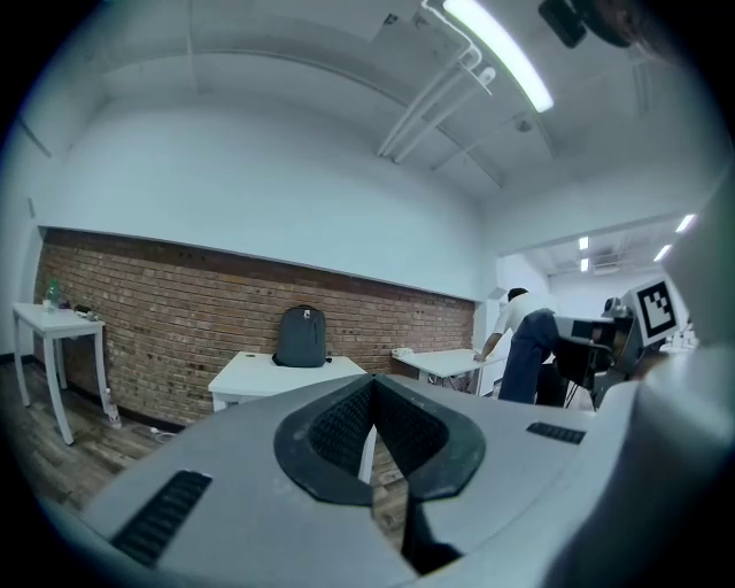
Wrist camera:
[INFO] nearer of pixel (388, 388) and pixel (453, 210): Pixel (388, 388)
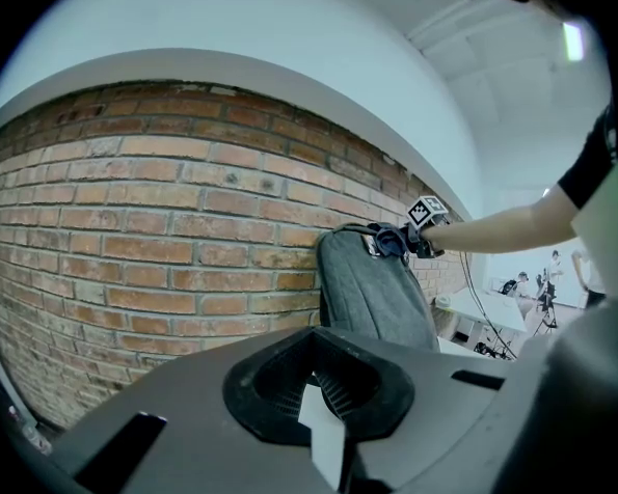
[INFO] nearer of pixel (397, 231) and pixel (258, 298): Pixel (258, 298)
